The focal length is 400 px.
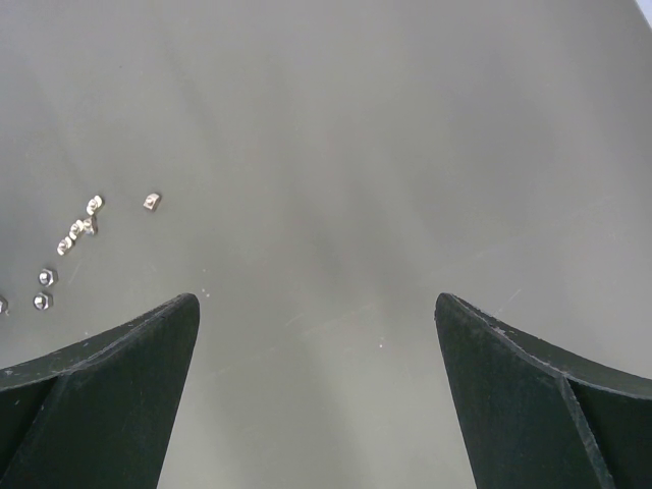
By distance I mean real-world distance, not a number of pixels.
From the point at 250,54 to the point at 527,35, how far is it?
192 mm

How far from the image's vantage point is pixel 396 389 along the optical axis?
0.919 ft

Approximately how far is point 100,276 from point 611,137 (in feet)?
1.25

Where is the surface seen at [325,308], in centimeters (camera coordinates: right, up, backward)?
(0.0, -4.3, -28.8)

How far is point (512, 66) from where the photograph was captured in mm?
262

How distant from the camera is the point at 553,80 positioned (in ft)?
0.84

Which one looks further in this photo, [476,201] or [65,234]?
[65,234]

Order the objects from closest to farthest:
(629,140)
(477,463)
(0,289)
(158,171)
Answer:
(477,463) < (629,140) < (158,171) < (0,289)

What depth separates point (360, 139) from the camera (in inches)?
11.06

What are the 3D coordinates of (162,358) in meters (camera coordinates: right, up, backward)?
(-0.048, -0.033, -0.117)

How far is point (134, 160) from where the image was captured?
312mm

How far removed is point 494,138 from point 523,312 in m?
0.12

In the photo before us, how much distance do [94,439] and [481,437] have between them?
9.4cm

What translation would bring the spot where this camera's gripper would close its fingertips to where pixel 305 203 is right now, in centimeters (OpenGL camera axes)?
(-1.1, 5.2, -14.0)

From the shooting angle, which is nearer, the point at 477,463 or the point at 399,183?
the point at 477,463

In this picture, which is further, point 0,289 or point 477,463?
point 0,289

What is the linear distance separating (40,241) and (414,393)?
1.055 feet

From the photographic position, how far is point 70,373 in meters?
0.08

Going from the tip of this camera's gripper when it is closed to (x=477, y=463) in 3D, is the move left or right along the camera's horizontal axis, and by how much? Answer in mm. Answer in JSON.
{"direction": "right", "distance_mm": 46}

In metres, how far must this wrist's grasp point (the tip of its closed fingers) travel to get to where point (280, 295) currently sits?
0.15

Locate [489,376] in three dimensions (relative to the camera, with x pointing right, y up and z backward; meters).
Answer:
(0.042, -0.033, -0.101)

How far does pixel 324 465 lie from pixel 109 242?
23.8 centimetres

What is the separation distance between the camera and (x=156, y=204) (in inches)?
12.13

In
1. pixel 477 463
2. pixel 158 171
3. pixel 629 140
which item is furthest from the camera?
pixel 158 171

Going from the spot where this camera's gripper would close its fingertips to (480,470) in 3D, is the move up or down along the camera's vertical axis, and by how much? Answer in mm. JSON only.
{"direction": "down", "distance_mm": 40}

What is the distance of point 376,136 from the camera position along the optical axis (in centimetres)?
27.9

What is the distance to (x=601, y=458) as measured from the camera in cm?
6.1
